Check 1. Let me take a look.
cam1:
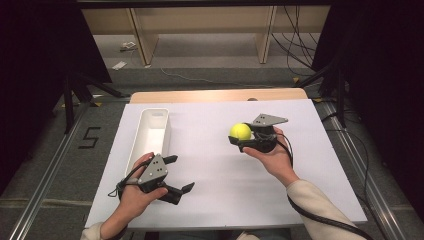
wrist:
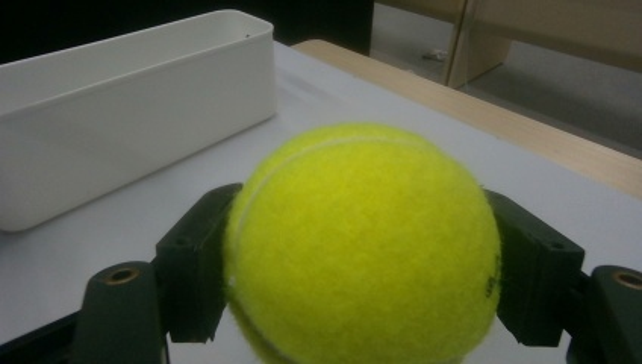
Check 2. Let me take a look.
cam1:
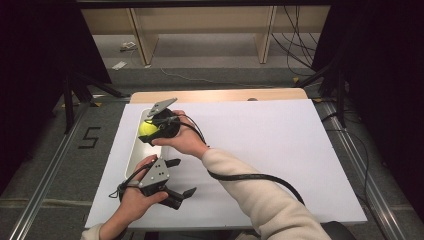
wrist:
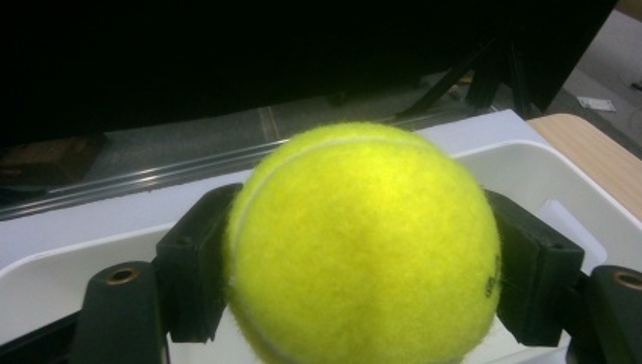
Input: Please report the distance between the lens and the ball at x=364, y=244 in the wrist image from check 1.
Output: 0.067 m
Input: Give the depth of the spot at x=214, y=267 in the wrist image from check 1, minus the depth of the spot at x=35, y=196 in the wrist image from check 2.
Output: -0.994 m
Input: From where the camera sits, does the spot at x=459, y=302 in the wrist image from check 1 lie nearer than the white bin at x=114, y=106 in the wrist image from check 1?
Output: yes
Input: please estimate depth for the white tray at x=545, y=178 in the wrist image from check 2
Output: 0.185 m
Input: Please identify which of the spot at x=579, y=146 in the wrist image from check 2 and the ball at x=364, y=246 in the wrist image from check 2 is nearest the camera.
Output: the ball at x=364, y=246 in the wrist image from check 2
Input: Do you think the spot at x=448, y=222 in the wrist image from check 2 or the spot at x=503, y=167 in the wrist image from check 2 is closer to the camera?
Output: the spot at x=448, y=222 in the wrist image from check 2
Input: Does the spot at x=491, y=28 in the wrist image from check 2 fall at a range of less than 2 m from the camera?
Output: yes
